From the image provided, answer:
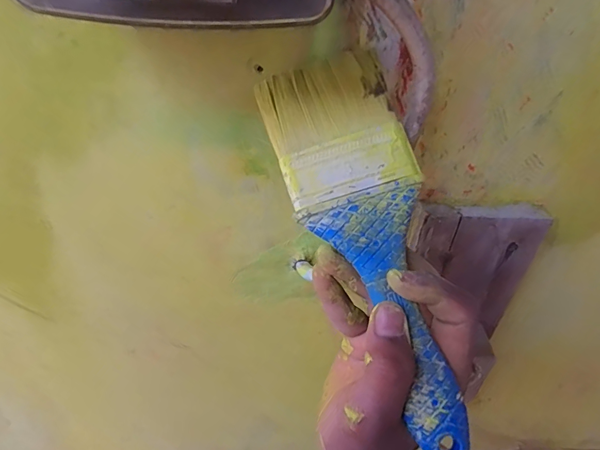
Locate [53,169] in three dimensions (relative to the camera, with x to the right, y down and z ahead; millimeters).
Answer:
(-182, -41, 291)

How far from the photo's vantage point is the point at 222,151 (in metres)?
0.279

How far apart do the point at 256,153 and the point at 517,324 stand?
0.311 metres

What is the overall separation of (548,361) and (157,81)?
1.560 feet

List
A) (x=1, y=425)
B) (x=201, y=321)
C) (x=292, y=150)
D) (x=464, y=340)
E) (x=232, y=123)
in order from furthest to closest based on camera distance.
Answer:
(x=1, y=425)
(x=201, y=321)
(x=232, y=123)
(x=292, y=150)
(x=464, y=340)

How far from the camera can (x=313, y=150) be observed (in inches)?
8.74

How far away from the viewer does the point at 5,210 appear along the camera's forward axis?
308 mm

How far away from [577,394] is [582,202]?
299mm

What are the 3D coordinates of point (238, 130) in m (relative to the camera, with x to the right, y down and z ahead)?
(-0.041, -0.063, 0.269)

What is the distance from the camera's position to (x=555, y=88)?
10.38 inches

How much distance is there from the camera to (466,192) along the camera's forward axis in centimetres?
30.6

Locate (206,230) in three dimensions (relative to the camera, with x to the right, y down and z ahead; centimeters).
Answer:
(-7.6, 0.5, 32.0)

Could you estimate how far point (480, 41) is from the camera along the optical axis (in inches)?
9.66

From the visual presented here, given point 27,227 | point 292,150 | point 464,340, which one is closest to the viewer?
point 464,340

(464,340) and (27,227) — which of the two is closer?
(464,340)

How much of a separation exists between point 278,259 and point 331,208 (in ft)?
0.450

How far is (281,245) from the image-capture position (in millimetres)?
333

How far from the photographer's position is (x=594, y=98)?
0.881ft

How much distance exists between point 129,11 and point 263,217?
180mm

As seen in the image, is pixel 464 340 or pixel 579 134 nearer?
pixel 464 340

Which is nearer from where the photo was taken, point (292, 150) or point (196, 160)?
point (292, 150)

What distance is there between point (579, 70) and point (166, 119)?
10.32 inches

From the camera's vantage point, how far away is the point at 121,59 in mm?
239
